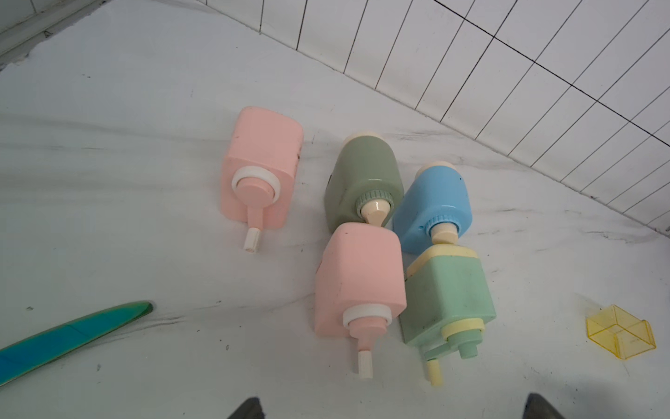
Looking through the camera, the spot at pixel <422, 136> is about 0.48 m away.
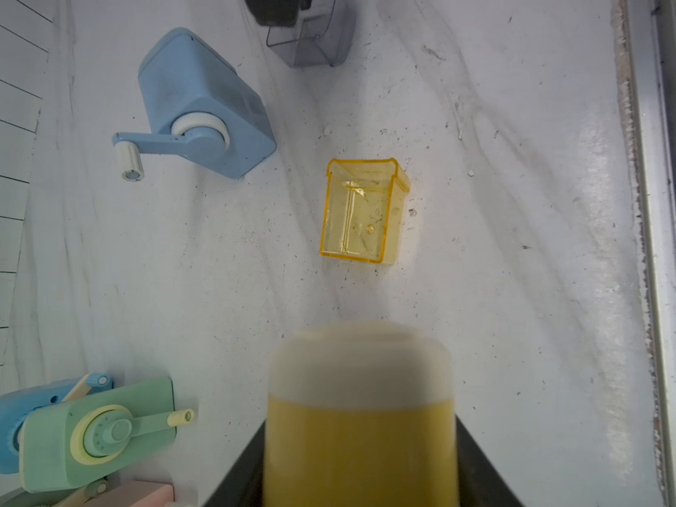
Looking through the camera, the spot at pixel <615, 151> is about 0.14 m away.
